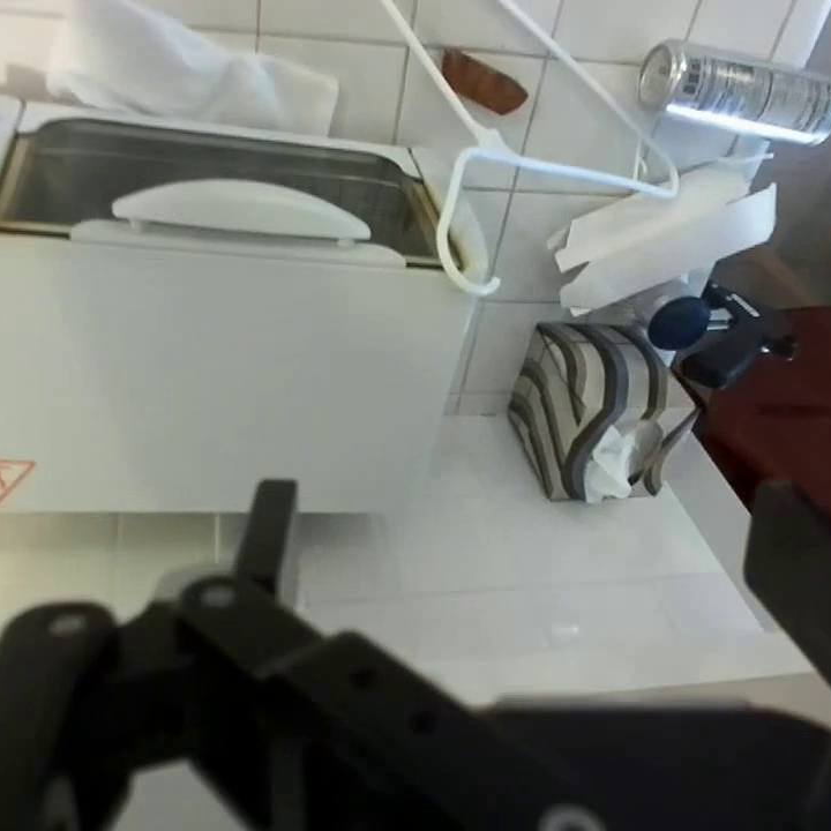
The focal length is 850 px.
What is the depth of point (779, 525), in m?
0.15
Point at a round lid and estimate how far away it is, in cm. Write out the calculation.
Pixel: (682, 319)
Edge pixels: (649, 323), (709, 323)
Size in pixels = 709 - 649 = 60 px
Actual size ≈ 5.5 cm
Depth = focal length * actual size / size in pixels = 850 * 5.5 / 60 = 77.9 cm
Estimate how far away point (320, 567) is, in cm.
70.2
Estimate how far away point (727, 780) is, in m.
0.09
